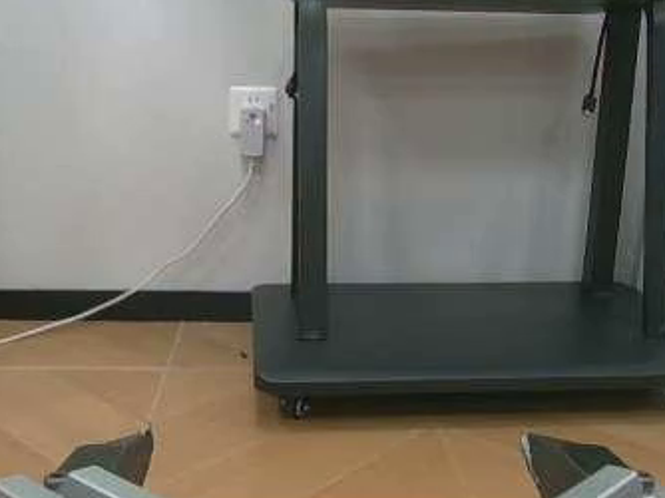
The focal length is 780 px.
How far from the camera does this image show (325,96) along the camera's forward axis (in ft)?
3.64

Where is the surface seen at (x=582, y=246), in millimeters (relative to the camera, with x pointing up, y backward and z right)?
(4, -1468, 464)

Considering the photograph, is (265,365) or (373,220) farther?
(373,220)

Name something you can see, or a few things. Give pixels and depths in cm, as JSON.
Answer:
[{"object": "white plug", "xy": [253, 116], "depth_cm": 135.0}]

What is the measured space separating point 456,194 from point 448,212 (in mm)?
36

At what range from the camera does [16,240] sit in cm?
139.9

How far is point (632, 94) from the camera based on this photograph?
1.29 metres

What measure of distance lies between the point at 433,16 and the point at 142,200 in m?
0.60

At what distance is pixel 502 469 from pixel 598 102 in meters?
0.74

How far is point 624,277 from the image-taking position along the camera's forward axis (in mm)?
1429

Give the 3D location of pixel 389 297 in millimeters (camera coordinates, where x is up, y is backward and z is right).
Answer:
(-84, -1323, 95)

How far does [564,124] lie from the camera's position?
4.650 ft

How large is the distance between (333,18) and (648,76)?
0.52m

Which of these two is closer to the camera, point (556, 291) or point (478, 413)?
point (478, 413)

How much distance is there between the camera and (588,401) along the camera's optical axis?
1147 mm

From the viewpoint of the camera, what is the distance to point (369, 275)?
145.1 centimetres

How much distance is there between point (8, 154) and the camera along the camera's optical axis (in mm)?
1363
